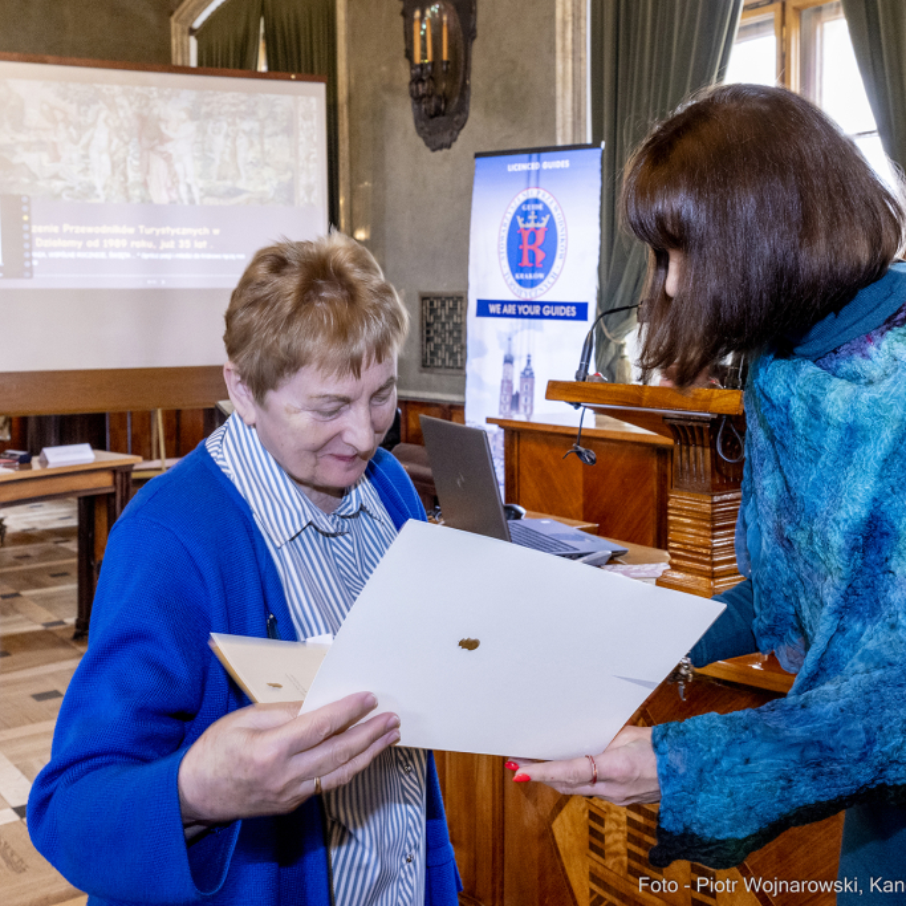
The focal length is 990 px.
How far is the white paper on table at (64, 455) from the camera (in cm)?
498.0
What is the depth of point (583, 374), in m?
2.162
